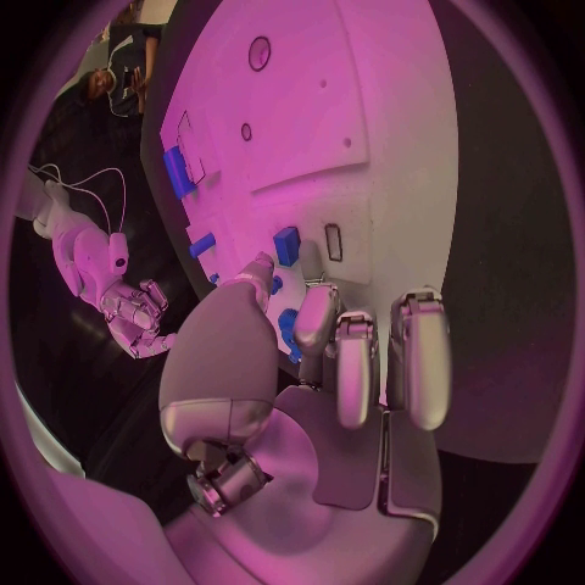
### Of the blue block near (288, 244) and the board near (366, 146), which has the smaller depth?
board

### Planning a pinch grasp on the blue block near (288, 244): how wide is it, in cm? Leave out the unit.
2.0

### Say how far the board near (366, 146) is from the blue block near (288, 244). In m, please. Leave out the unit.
0.081

